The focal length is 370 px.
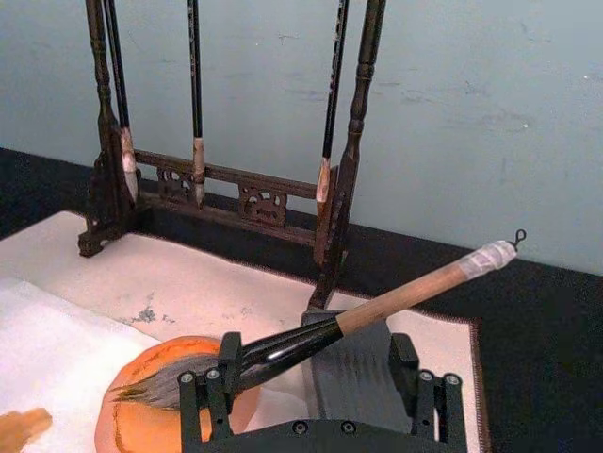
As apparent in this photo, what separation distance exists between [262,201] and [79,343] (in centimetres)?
19.1

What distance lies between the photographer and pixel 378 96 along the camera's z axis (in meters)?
0.432

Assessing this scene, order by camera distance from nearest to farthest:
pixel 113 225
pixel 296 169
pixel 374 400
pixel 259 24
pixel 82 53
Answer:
pixel 374 400 → pixel 113 225 → pixel 259 24 → pixel 296 169 → pixel 82 53

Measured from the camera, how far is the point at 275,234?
1.171 ft

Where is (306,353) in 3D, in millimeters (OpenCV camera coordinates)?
(4, 73, 215)

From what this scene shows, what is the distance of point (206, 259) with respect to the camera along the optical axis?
1.323 feet

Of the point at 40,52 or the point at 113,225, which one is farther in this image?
the point at 40,52

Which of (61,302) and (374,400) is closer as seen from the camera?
(374,400)

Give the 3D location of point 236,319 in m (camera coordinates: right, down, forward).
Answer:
(-0.056, 0.081, 0.327)

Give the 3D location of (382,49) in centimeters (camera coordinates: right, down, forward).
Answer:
(9.3, -19.6, 40.9)

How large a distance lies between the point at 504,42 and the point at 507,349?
29.6 cm

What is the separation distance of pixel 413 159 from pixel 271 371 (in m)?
0.329

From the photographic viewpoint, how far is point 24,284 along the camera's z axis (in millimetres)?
346

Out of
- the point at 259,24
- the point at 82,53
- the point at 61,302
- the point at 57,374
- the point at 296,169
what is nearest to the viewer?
the point at 57,374

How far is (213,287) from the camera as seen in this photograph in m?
0.363

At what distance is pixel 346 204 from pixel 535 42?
255 mm

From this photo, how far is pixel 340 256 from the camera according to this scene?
359 mm

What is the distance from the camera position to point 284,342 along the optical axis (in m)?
0.214

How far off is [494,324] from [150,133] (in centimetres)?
52.1

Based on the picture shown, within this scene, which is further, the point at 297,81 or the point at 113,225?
the point at 297,81

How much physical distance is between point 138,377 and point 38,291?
167 millimetres

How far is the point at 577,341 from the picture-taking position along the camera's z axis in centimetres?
33.0

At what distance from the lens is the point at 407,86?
41.7cm
